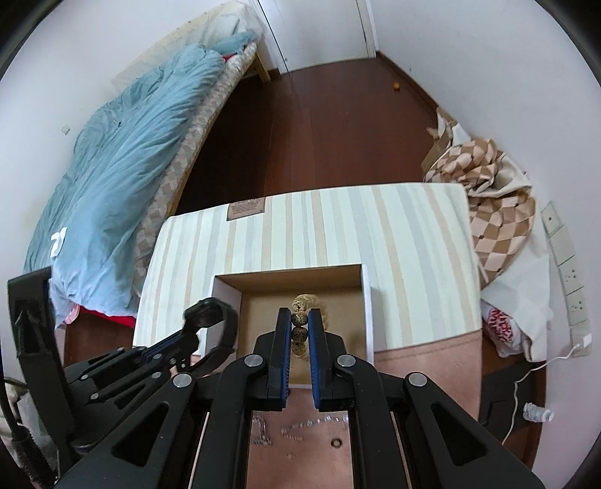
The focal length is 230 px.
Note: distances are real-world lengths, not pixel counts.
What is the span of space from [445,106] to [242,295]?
1306 millimetres

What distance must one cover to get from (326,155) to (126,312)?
1.029 m

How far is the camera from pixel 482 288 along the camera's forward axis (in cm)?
50.5

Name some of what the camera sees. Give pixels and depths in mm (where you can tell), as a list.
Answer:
- watch [213, 320]: 186 mm
- box [289, 280]: 270 mm
- small dark ring [335, 443]
- tabletop [424, 357]: 227 mm
- beaded bracelet [300, 320]
- striped cloth [338, 225]: 333 mm

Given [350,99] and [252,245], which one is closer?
[252,245]

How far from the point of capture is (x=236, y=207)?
40.4 centimetres

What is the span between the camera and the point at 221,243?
38.1cm

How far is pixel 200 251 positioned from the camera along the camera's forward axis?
1.276ft

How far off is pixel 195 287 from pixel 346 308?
0.245m

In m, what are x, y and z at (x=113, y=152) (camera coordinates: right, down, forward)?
(-0.614, -0.341, 0.527)

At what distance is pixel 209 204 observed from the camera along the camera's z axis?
1.123 metres

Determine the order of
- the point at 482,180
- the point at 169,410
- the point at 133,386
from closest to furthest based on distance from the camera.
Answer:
1. the point at 169,410
2. the point at 133,386
3. the point at 482,180

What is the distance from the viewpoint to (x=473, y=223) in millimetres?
509

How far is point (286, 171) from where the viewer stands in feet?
3.500

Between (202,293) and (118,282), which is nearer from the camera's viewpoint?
(202,293)

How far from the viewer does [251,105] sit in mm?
1528

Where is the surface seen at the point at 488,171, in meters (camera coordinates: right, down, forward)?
(0.553, -0.245, 0.471)

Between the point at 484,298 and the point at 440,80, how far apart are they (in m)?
1.087
